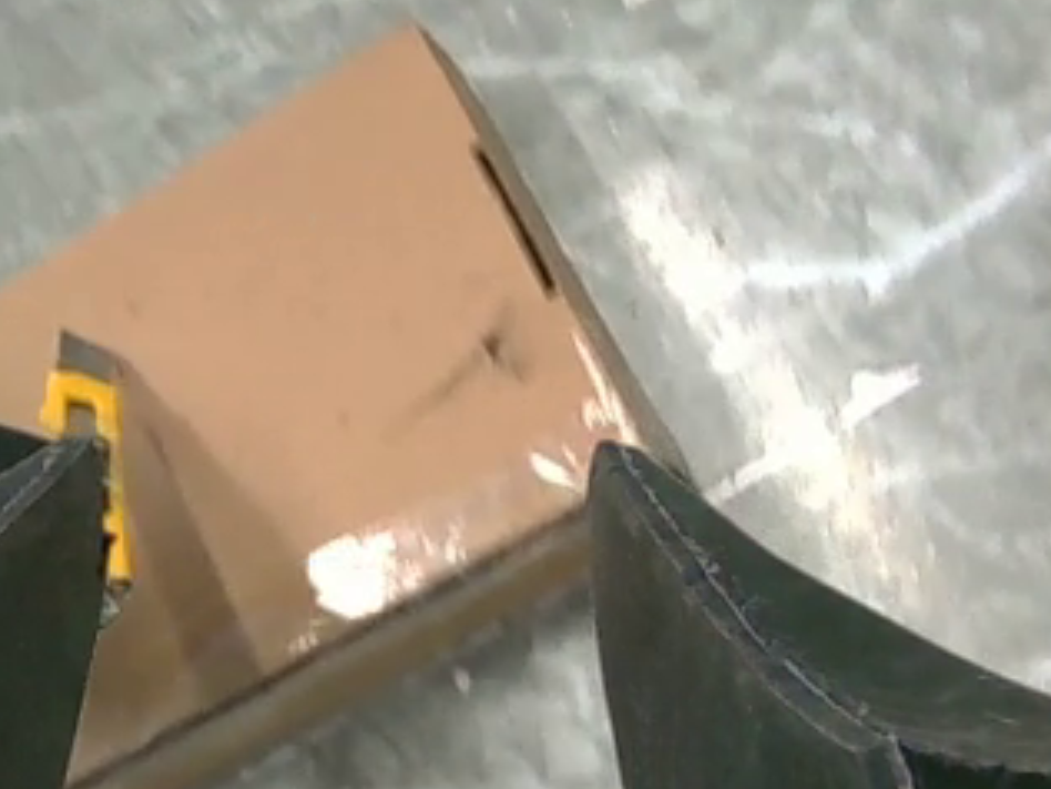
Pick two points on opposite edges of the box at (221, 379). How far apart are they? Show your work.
Real size ~ 18.9 cm
Endpoints: (126, 210), (390, 681)
Size in the image = sqrt((390 - 126)**2 + (681 - 210)**2) = 540 px
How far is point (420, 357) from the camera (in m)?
0.41
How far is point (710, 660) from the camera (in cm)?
9.2
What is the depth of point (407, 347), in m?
0.41
